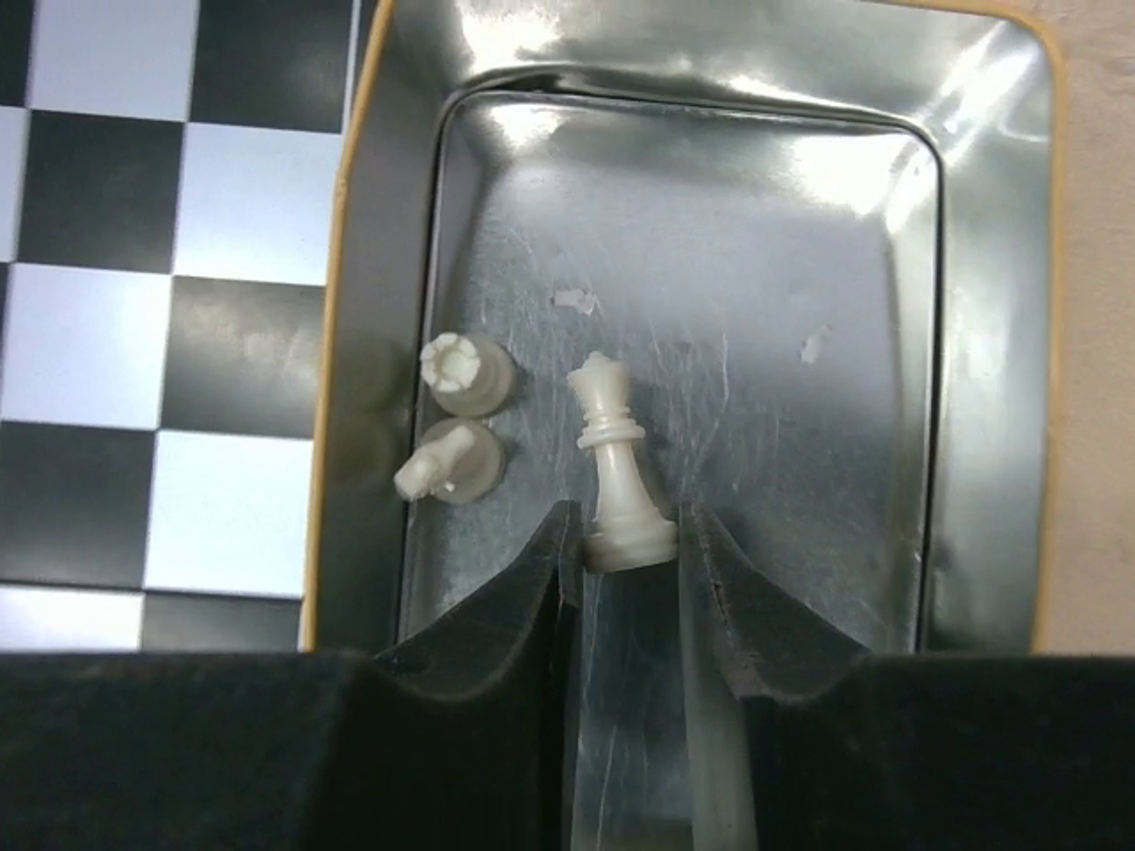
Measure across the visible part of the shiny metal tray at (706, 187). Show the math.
True size ~ 12.0 cm
Edges: (329, 322), (1052, 327)
Apparent size = sqrt((1052 - 329)**2 + (327 - 322)**2) = 723 px
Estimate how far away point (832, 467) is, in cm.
17.1
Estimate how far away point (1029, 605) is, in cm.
12.9
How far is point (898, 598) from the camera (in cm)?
16.9
